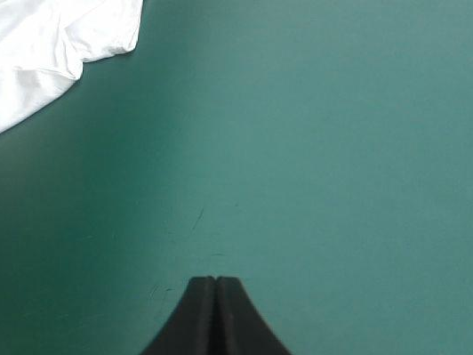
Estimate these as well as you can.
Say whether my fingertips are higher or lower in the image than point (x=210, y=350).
higher
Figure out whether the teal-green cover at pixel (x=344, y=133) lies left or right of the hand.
right
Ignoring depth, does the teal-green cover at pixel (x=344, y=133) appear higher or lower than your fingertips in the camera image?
higher
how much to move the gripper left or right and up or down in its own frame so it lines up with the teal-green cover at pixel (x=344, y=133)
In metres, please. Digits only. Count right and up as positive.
(0.14, -0.04)
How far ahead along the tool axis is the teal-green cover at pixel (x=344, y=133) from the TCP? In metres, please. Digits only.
0.37
